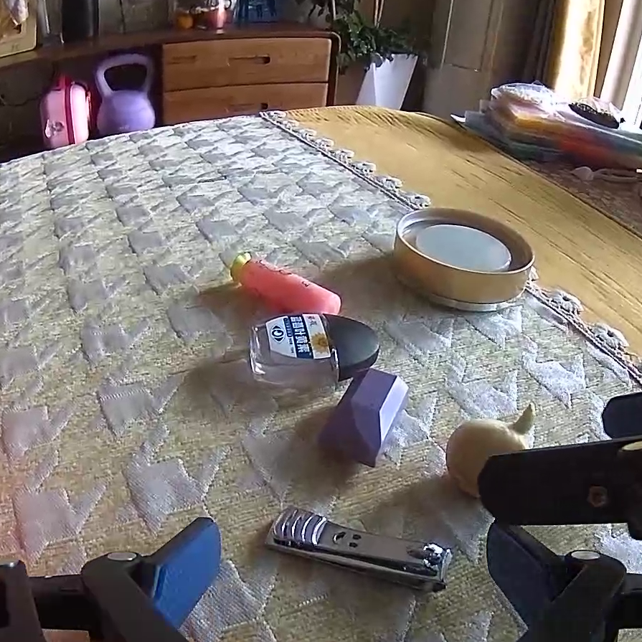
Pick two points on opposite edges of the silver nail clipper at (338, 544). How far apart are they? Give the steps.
Real size ~ 5.6 cm
Edges: (269, 527), (447, 571)
Apparent size = sqrt((447 - 269)**2 + (571 - 527)**2) = 183 px
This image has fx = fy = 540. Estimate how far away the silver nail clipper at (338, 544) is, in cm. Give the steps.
Depth = focal length * real size / apparent size = 540 * 5.6 / 183 = 16.5 cm
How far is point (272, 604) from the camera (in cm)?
14.7
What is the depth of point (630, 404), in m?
0.182
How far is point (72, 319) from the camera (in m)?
0.232
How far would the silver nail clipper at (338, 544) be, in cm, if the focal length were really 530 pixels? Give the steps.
Depth = focal length * real size / apparent size = 530 * 5.6 / 183 = 16.2 cm
